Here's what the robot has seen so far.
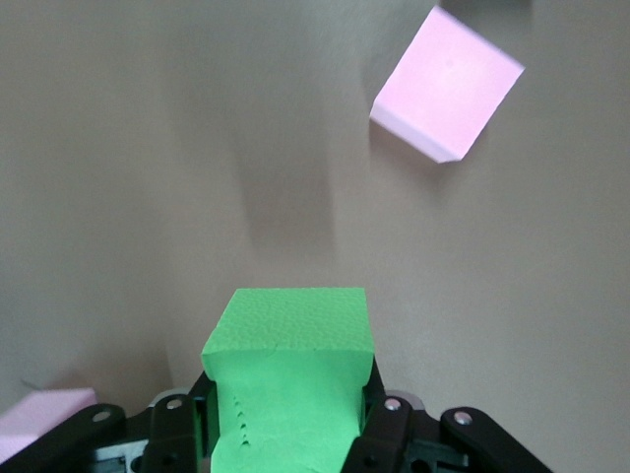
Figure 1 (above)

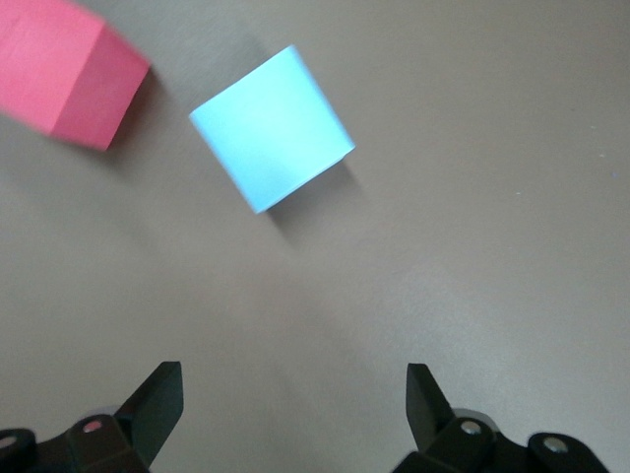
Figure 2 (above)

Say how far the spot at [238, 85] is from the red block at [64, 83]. about 8.5 cm
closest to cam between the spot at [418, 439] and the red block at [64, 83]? the spot at [418, 439]
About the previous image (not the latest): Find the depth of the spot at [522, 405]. about 30.6 cm
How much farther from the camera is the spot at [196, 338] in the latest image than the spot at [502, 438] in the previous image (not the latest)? 16.3 cm
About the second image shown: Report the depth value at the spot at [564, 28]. about 25.1 cm
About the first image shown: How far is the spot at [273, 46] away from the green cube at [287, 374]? about 24.5 cm
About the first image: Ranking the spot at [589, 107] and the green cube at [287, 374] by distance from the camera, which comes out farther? the spot at [589, 107]
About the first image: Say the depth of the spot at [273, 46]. about 28.0 cm
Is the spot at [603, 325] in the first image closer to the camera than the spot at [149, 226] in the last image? nope
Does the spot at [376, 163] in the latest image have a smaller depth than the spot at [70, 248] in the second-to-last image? yep
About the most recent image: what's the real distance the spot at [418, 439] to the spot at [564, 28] about 27.4 cm
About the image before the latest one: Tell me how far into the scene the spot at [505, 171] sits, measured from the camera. about 27.9 cm
